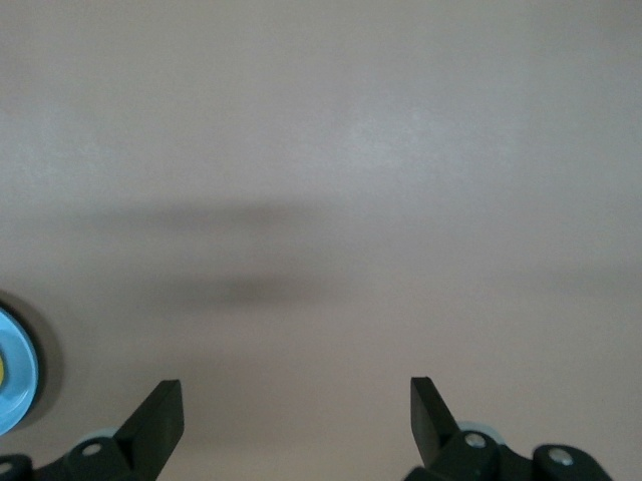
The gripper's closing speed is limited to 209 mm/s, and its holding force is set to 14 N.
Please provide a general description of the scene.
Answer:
The photo shows a mostly bare, pale surface with soft reflections and shadows. A round blue object with a bit of yellow in it is partly visible at the left edge. Two black gripper fingers extend into view from the bottom.
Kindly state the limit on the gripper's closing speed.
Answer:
The gripper's closing speed is limited to 209 mm/s.
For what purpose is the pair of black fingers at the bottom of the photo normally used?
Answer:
They are normally used to grasp and hold objects.
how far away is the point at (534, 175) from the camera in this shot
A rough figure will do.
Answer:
45 centimetres
